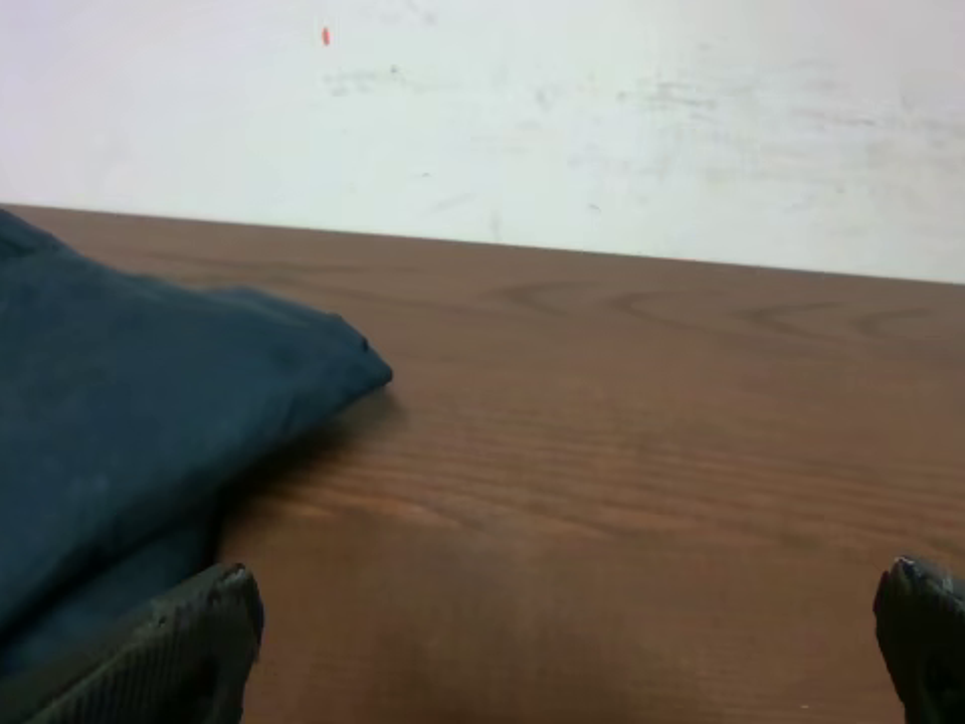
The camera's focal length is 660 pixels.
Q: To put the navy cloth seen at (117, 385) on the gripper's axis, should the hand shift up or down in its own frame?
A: down
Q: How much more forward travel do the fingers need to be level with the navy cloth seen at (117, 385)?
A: approximately 14.9 cm
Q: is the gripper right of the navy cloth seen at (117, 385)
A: yes
